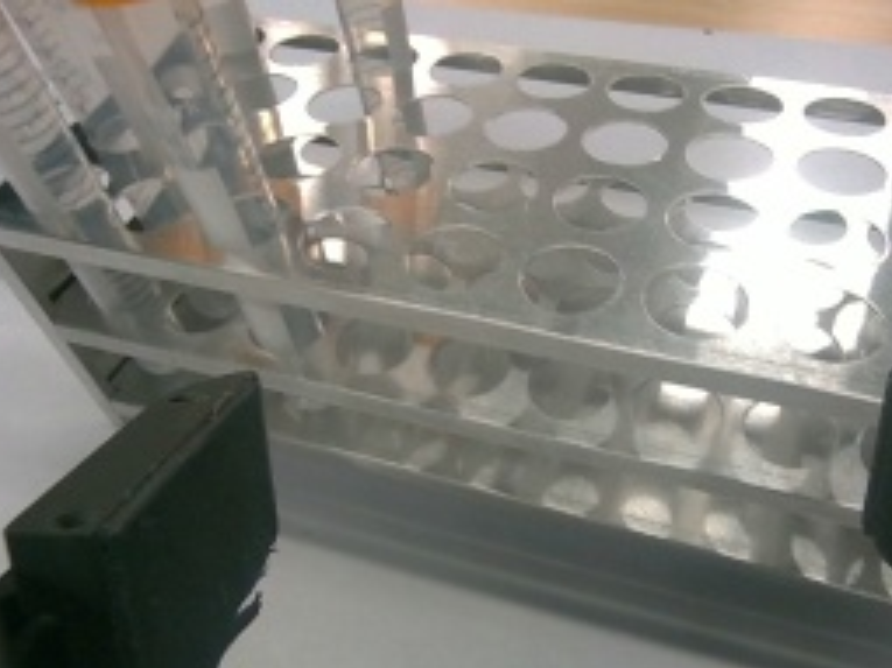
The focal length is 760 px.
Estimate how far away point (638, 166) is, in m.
0.163
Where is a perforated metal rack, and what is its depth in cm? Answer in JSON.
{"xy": [634, 257], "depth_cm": 14.4}
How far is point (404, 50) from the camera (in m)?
0.194
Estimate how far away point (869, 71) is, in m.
0.325
